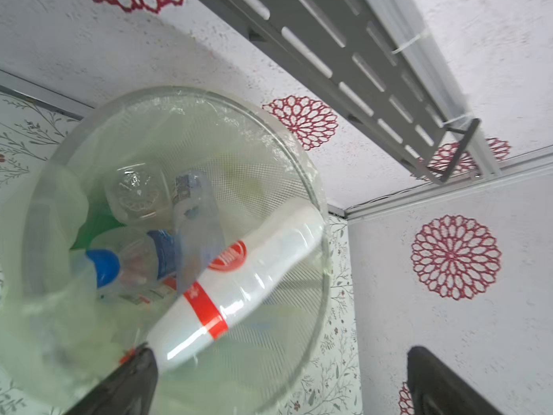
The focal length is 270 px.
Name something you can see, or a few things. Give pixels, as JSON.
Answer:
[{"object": "white bottle", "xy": [257, 271]}]

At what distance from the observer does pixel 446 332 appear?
25.41 inches

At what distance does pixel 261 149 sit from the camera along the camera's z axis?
292 millimetres

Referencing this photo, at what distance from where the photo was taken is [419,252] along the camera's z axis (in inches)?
28.69

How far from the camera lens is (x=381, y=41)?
11.87 inches

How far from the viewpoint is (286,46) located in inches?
9.70

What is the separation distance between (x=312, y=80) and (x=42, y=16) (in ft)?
1.065

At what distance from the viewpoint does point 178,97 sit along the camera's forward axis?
0.212 metres

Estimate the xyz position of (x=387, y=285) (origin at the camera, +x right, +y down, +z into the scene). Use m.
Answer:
(0.334, 0.219, 0.780)

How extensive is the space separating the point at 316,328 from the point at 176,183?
8.34 inches

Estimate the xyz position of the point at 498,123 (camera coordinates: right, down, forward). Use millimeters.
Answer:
(417, -148, 478)

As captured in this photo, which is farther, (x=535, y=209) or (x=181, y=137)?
(x=535, y=209)

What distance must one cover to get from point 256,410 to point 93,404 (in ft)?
0.559

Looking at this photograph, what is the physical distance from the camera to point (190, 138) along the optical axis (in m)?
0.267

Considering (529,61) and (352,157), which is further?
(352,157)

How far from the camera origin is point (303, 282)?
31.1 cm

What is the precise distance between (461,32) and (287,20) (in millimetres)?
244

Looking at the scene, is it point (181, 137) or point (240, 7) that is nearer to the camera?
point (240, 7)
